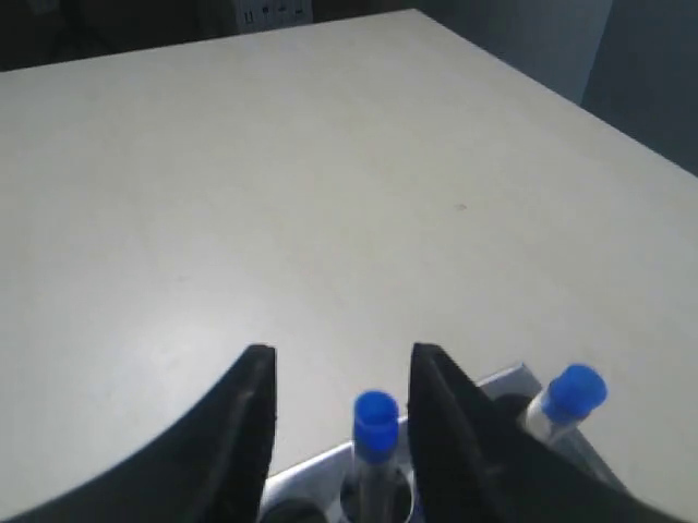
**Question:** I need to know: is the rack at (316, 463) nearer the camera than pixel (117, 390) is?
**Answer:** yep

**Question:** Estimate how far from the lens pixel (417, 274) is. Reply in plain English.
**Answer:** The depth at pixel (417, 274) is 34.9 centimetres.

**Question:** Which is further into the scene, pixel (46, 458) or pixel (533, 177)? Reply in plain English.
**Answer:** For pixel (46, 458) versus pixel (533, 177), the deeper object is pixel (533, 177).

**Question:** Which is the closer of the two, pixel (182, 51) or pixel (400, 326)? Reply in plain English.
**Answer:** Of pixel (182, 51) and pixel (400, 326), the shallower in depth is pixel (400, 326).

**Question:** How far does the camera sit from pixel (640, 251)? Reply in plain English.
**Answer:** From the viewpoint of this photo, pixel (640, 251) is 36.7 centimetres away.

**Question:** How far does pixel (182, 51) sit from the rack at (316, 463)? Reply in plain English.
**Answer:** Going straight from the rack at (316, 463) to pixel (182, 51) covers 57.6 centimetres.

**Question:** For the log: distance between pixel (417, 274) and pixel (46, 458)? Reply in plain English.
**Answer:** Pixel (46, 458) lies at a distance from pixel (417, 274) of about 22.4 centimetres.

